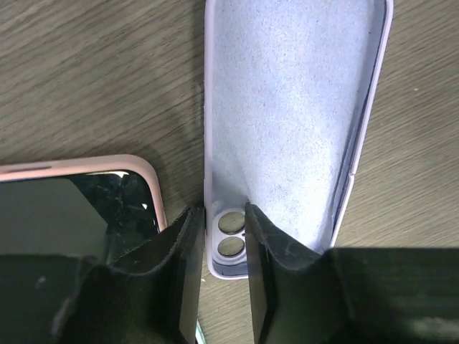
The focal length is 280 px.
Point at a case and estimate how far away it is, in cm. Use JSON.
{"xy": [292, 66], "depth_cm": 12.4}
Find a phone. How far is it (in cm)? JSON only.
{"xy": [96, 207], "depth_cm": 13.0}
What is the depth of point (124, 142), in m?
0.130
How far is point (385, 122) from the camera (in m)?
0.146
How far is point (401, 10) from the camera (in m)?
0.122
